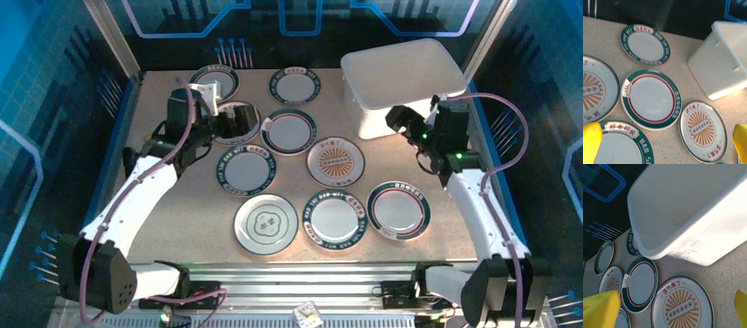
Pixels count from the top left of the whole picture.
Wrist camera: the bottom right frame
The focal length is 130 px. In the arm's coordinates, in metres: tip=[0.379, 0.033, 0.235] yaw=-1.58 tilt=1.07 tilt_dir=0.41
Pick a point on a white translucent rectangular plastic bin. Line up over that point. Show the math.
White translucent rectangular plastic bin: at (701, 215)
Going straight down, the gripper lands at: (746, 307)
Offset right in the image ≈ 0.009 m (measured in the arm's xy plane; from this camera angle, the point appears left of the landing spot)
Offset up in the image ≈ 0.093 m
Image right, in the arm's axes = (cos(yaw), sin(yaw)) = (cos(-1.58), sin(-1.58)) = (-0.009, -1.000)
Image up, in the arm's axes = (-sin(yaw), cos(yaw)) = (1.000, -0.009)
Move = offset right · image right + offset up · image up = 0.009 · (-0.009, -1.000) + 0.093 · (1.000, -0.009) = (0.093, -0.010) m
New position = tip + move = (0.379, 0.033) + (0.093, -0.010) = (0.472, 0.023) m
Length of the move = √(0.093² + (-0.010)²) = 0.094 m
Lined up to begin with (within 0.02 m)? 0.094 ≥ 0.02, so no
